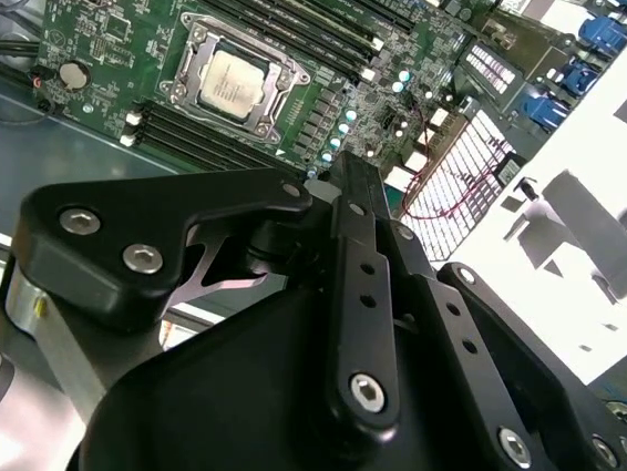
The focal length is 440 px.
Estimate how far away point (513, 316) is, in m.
0.111
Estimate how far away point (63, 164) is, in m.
0.320
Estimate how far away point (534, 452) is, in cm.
6.7
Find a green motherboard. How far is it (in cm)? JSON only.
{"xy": [212, 55], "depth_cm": 32.4}
